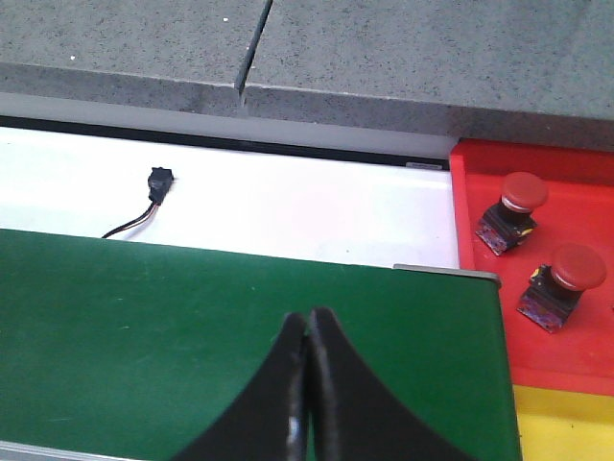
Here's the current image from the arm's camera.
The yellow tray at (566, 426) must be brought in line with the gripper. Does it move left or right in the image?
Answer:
Left.
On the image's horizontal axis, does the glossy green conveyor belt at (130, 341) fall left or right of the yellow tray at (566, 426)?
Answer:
Left.
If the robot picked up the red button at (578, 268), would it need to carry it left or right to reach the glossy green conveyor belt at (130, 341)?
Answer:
Left.
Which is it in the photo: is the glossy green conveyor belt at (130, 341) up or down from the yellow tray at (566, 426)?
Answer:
Up.
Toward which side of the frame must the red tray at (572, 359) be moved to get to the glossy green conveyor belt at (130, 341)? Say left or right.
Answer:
Left.
